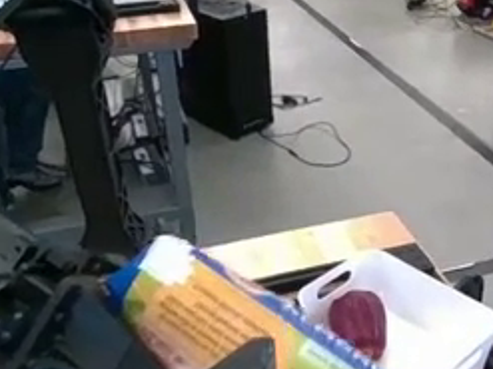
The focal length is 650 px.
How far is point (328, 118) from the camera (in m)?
3.285
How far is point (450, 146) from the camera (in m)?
3.033
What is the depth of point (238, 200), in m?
2.657
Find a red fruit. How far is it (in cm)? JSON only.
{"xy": [356, 314], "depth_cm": 73.4}
